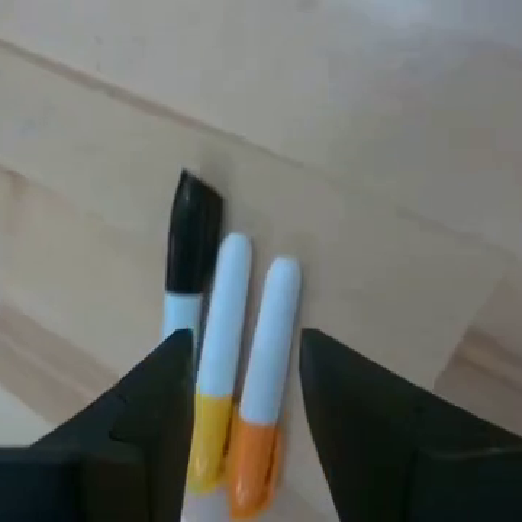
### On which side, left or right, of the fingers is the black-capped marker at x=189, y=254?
Should be left.

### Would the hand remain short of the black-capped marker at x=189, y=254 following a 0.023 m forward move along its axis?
yes

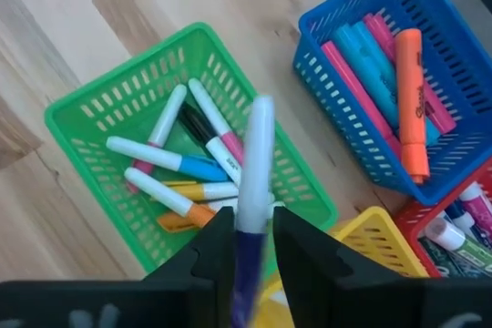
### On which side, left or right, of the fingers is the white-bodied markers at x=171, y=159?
Should be left.

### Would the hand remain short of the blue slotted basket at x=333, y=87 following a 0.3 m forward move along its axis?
no

